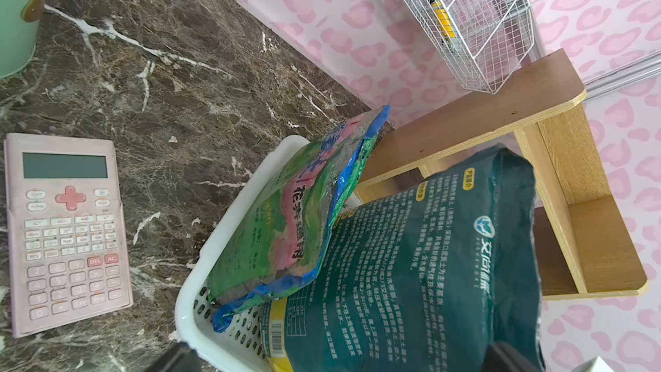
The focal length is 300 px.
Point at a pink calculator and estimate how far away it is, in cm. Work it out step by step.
Position in the image: (70, 284)
Edges: (64, 137), (72, 322)
Apparent size = √((72 − 64)² + (322 − 137)²) = 185 px
Physical size ≈ 16.0 cm
Depth = focal length × physical size ÷ apparent size = 300 × 16.0 ÷ 185 = 25.9 cm
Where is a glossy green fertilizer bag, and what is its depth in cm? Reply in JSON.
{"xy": [423, 289], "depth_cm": 19.1}
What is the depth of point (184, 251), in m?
0.357
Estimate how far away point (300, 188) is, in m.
0.256
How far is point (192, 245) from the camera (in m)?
0.365
